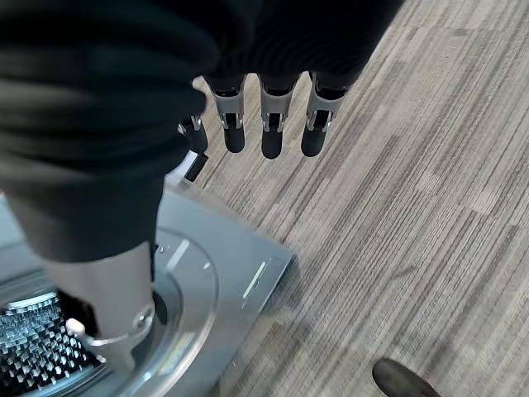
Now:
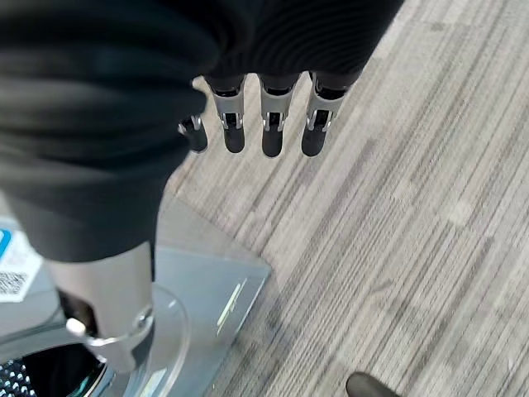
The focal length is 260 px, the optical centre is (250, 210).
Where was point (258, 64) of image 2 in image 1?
on the gripper
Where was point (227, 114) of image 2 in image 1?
on the gripper
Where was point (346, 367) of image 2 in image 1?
[367, 348]
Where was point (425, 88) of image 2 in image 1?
[448, 87]
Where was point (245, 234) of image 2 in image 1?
[269, 223]
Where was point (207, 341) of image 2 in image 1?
[234, 309]
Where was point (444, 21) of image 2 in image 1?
[467, 26]
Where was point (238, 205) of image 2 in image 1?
[263, 197]
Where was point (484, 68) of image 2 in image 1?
[506, 68]
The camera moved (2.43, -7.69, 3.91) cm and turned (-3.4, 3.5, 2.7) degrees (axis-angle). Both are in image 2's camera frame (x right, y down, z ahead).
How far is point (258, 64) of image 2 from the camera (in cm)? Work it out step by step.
Same point in image 1: it moves with the camera, so can't triangulate
Depth by eye ≈ 7.8 cm
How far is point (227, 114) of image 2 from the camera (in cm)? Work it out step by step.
Same point in image 1: it moves with the camera, so can't triangulate
Depth by eye ≈ 14.6 cm
